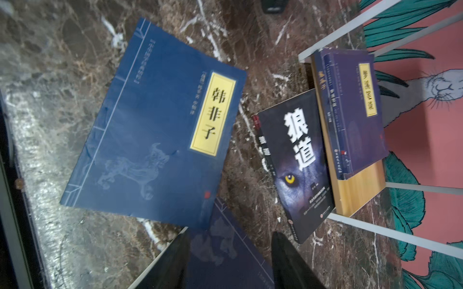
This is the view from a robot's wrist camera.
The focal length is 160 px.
Relative to the gripper's fingertips, the yellow label located at [221, 87] is positioned 7 millimeters to the left, 61 millimeters up and 147 millimeters forward.
The distance separating the navy blue book located at [147, 172] from the fingertips is 106 millimeters.
